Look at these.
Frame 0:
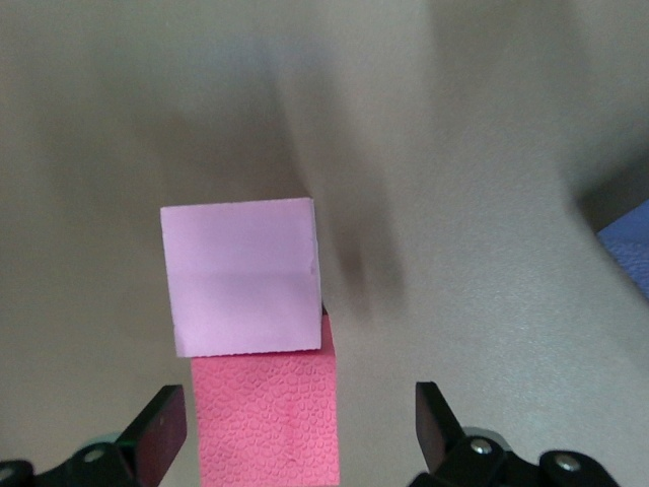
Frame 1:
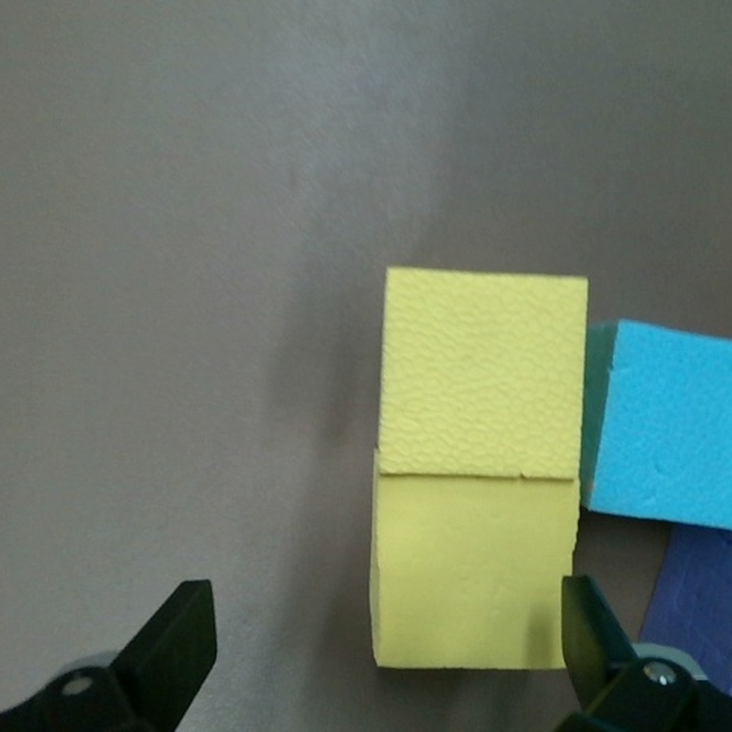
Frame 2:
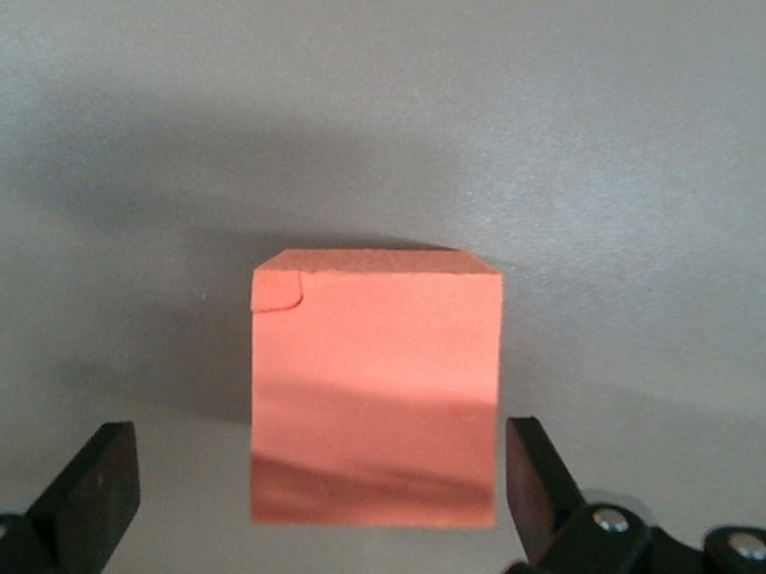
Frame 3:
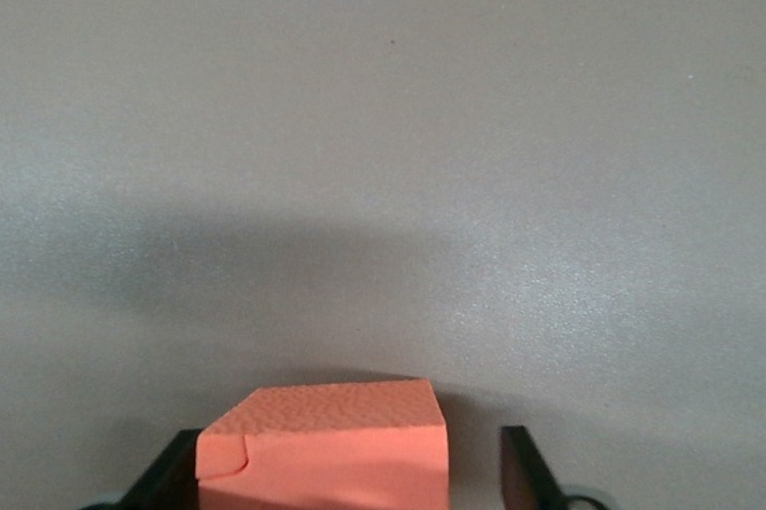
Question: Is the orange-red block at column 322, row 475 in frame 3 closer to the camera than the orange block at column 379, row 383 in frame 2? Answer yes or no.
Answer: Yes.

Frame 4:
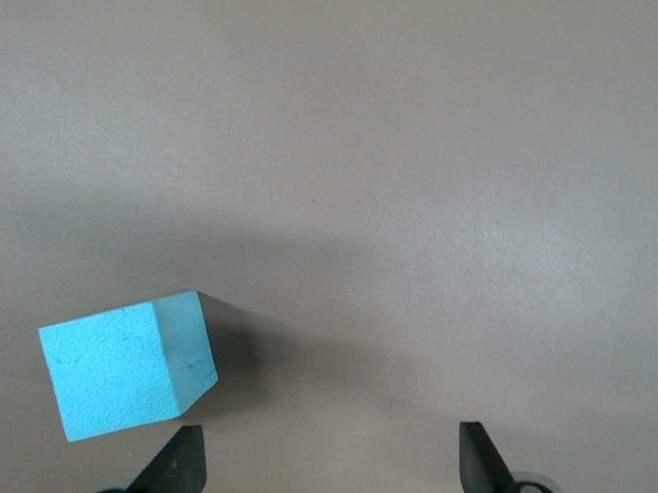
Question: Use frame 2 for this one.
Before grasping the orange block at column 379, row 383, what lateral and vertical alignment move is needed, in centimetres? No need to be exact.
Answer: 1 cm to the right, 2 cm up.

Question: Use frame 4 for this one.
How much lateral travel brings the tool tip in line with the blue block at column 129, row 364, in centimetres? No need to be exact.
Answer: 10 cm to the left.

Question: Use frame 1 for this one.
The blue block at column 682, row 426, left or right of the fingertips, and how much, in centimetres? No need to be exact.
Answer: 9 cm to the right.

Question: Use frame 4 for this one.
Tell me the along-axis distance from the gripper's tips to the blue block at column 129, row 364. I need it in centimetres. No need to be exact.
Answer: 5 cm.

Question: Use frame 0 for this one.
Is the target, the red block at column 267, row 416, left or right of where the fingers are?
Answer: Left.

